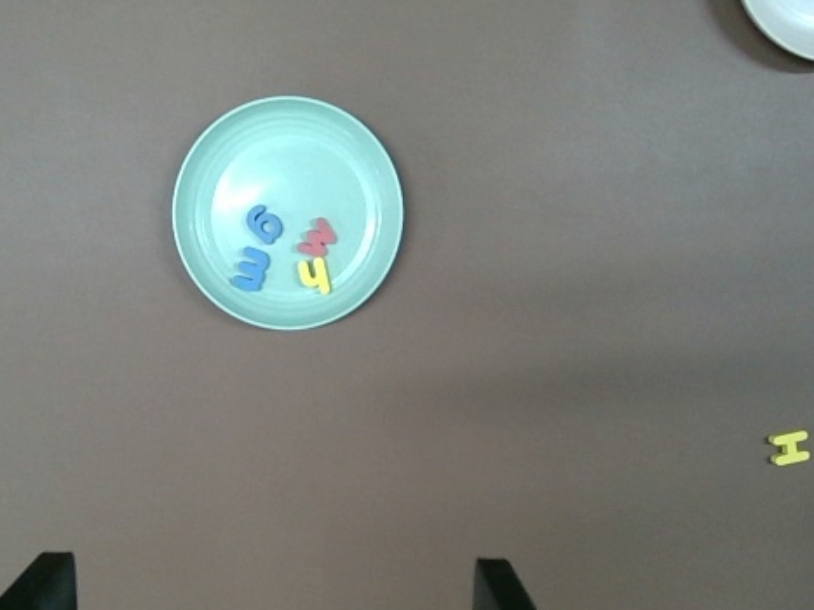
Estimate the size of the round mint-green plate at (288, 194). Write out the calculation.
Physical size ≈ 19.8 cm
Edges: (287, 96), (287, 328)
Size in pixels = 328 − 96 = 232 px
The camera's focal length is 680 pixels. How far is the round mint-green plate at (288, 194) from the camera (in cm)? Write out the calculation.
Depth = focal length × physical size ÷ size in pixels = 680 × 19.8 ÷ 232 = 58.0 cm
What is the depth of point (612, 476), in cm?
64.8
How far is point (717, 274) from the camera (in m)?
0.616
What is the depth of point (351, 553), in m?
0.659
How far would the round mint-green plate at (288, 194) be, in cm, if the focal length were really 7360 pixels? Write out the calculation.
Depth = focal length × physical size ÷ size in pixels = 7360 × 19.8 ÷ 232 = 628.1 cm
